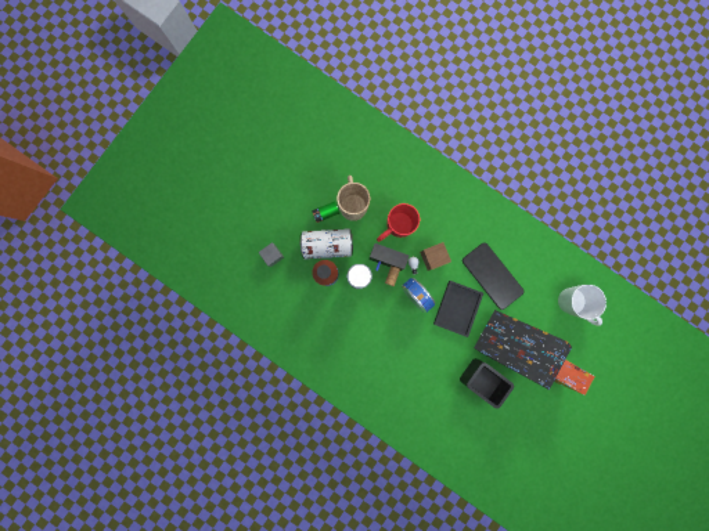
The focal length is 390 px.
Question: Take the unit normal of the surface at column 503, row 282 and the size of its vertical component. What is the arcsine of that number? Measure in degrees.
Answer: 90

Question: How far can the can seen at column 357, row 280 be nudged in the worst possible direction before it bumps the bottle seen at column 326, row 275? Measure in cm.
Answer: 2.2

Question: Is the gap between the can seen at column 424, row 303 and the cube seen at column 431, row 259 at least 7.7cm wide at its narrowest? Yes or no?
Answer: No

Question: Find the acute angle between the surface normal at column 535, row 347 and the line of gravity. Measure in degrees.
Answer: 47

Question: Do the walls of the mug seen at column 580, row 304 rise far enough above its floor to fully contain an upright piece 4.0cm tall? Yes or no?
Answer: Yes

